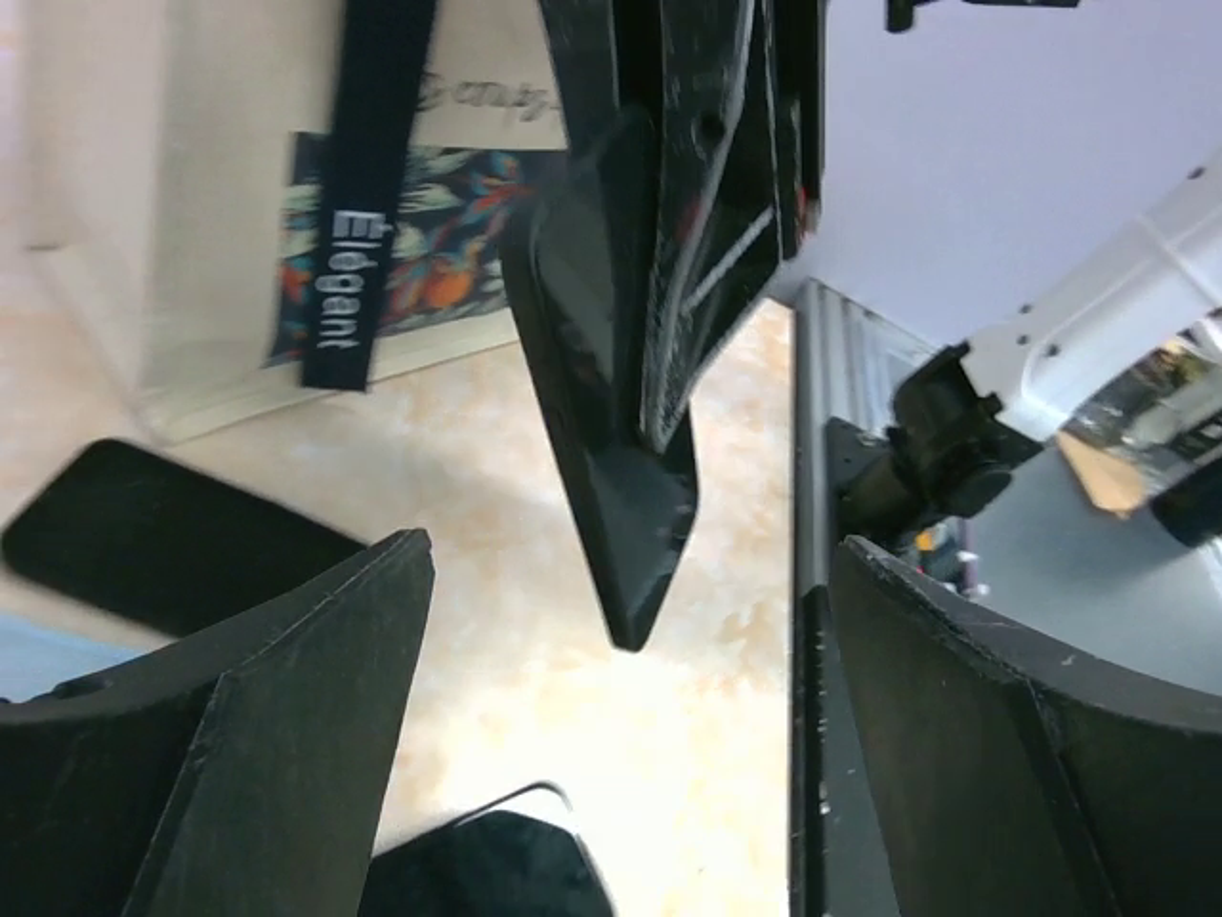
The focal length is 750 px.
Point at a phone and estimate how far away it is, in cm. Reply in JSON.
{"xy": [134, 533], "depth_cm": 32.6}
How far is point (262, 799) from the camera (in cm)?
8.4
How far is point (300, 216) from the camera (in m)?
0.32
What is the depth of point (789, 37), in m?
0.19
